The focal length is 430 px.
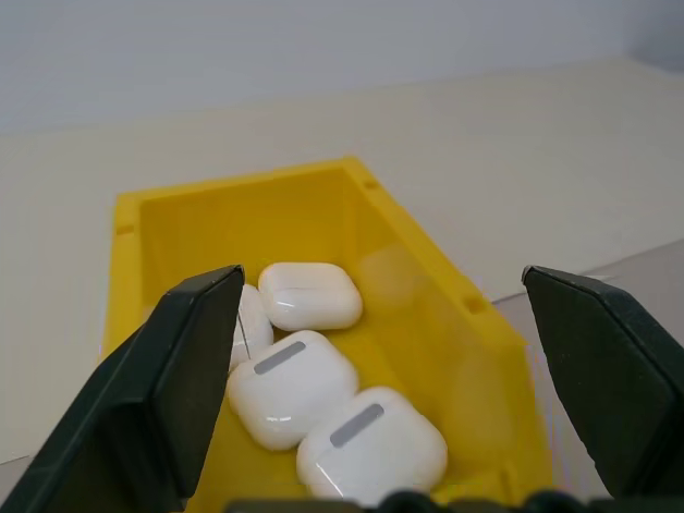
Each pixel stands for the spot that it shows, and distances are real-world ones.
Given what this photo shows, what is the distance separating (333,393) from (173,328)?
113mm

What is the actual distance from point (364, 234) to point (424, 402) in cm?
8.5

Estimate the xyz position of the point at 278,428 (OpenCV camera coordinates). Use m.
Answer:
(-0.024, 0.066, 0.161)

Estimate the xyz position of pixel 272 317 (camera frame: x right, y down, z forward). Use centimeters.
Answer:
(-3.2, 2.9, 20.0)

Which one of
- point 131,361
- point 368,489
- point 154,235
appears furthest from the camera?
point 154,235

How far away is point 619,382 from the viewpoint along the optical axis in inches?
2.71

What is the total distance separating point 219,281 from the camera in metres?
0.09

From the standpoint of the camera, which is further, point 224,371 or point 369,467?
point 369,467

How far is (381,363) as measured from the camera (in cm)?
21.1

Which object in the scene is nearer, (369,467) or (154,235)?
(369,467)

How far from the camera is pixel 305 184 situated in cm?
22.2

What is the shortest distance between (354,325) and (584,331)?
0.15 metres

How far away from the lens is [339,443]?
152mm

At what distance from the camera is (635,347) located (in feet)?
0.22

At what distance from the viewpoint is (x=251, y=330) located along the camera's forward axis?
195 millimetres

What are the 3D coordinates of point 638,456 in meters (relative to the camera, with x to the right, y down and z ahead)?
(0.046, 0.031, 0.065)

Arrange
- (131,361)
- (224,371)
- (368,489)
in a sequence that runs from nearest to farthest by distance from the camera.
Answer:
(131,361), (224,371), (368,489)

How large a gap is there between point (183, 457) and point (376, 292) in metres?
0.15

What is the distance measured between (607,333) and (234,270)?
0.241 feet

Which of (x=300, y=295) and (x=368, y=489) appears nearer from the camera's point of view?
(x=368, y=489)

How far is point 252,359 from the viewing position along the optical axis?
0.18m

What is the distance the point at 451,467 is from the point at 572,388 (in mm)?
99

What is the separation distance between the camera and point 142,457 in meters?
0.06
